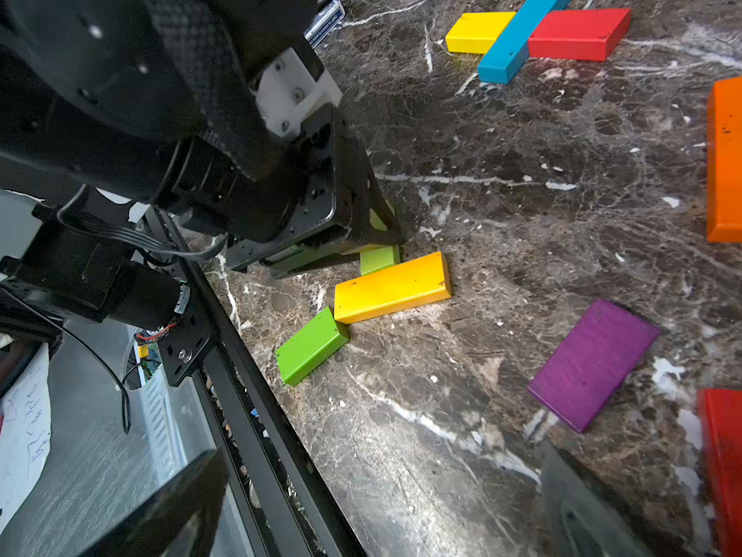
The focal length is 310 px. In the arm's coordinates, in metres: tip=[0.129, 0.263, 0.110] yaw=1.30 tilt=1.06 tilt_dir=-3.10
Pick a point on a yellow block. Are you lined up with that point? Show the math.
Yellow block: pixel (407, 285)
Going straight down, the gripper lands at: (466, 470)
Error right in the image ≈ -0.022 m
Error up in the image ≈ 0.107 m
Image right, in the arm's axes = (cos(yaw), sin(yaw)) = (cos(1.30), sin(1.30)) = (0.267, 0.964)
Image up, in the arm's axes = (-sin(yaw), cos(yaw)) = (-0.964, 0.267)
Move = error right × image right + error up × image up = -0.022 × (0.267, 0.964) + 0.107 × (-0.964, 0.267) = (-0.109, 0.007) m
Goal = tip + move = (0.129, 0.263) + (-0.109, 0.007) = (0.020, 0.270) m
Distance to move = √((-0.109)² + 0.007²) = 0.109 m
Lined up (within 0.02 m)? 0.109 ≥ 0.02, so no
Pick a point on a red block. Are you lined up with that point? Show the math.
Red block: pixel (574, 33)
Going straight down, the gripper lands at: (466, 470)
Error right in the image ≈ 0.123 m
Error up in the image ≈ 0.266 m
Image right, in the arm's axes = (cos(yaw), sin(yaw)) = (cos(1.30), sin(1.30)) = (0.267, 0.964)
Image up, in the arm's axes = (-sin(yaw), cos(yaw)) = (-0.964, 0.267)
Move = error right × image right + error up × image up = 0.123 × (0.267, 0.964) + 0.266 × (-0.964, 0.267) = (-0.224, 0.190) m
Goal = tip + move = (0.129, 0.263) + (-0.224, 0.190) = (-0.095, 0.453) m
Distance to move = √((-0.224)² + 0.190²) = 0.294 m
Lined up (within 0.02 m)? 0.294 ≥ 0.02, so no
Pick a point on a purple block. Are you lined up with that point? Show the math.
Purple block: pixel (611, 337)
Going straight down, the gripper lands at: (466, 470)
Error right in the image ≈ 0.082 m
Error up in the image ≈ 0.052 m
Image right, in the arm's axes = (cos(yaw), sin(yaw)) = (cos(1.30), sin(1.30)) = (0.267, 0.964)
Image up, in the arm's axes = (-sin(yaw), cos(yaw)) = (-0.964, 0.267)
Move = error right × image right + error up × image up = 0.082 × (0.267, 0.964) + 0.052 × (-0.964, 0.267) = (-0.028, 0.093) m
Goal = tip + move = (0.129, 0.263) + (-0.028, 0.093) = (0.101, 0.356) m
Distance to move = √((-0.028)² + 0.093²) = 0.097 m
Lined up (within 0.02 m)? 0.097 ≥ 0.02, so no
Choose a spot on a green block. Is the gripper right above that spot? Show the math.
Green block: pixel (321, 337)
Going straight down, the gripper lands at: (466, 470)
Error right in the image ≈ -0.097 m
Error up in the image ≈ 0.084 m
Image right, in the arm's axes = (cos(yaw), sin(yaw)) = (cos(1.30), sin(1.30)) = (0.267, 0.964)
Image up, in the arm's axes = (-sin(yaw), cos(yaw)) = (-0.964, 0.267)
Move = error right × image right + error up × image up = -0.097 × (0.267, 0.964) + 0.084 × (-0.964, 0.267) = (-0.107, -0.071) m
Goal = tip + move = (0.129, 0.263) + (-0.107, -0.071) = (0.022, 0.192) m
Distance to move = √((-0.107)² + (-0.071)²) = 0.128 m
Lined up (within 0.02 m)? 0.128 ≥ 0.02, so no
